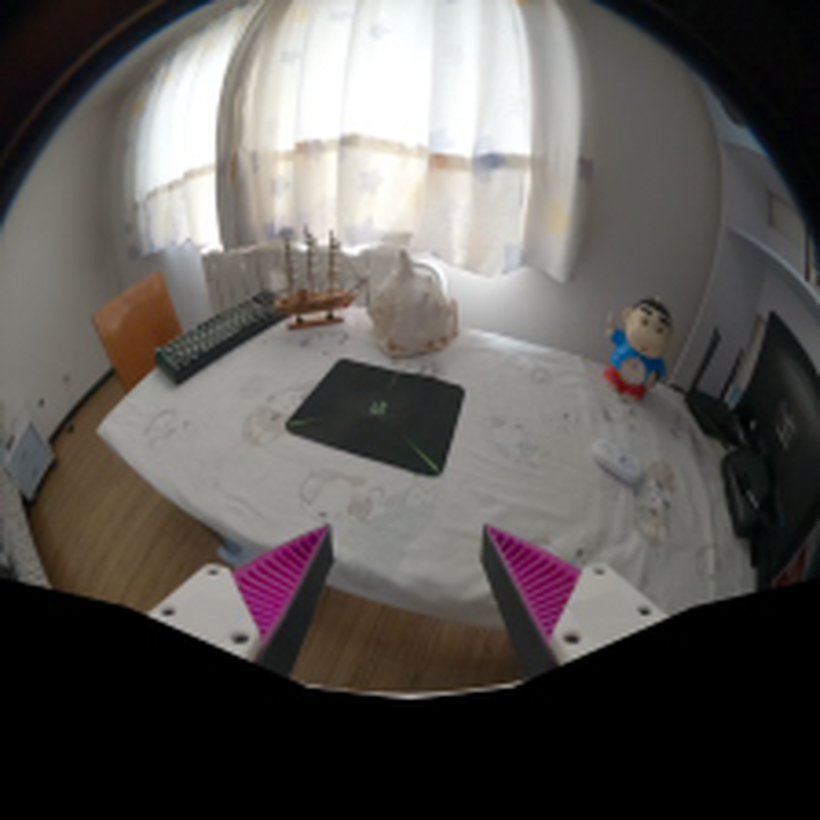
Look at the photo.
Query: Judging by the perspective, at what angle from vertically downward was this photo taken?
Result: ~46°.
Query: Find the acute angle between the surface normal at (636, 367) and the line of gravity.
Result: ~88°.
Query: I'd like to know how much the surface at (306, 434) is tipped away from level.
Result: ~0°.
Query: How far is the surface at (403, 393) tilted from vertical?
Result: ~90°.
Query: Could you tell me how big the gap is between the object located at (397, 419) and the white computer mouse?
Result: ~23 cm.
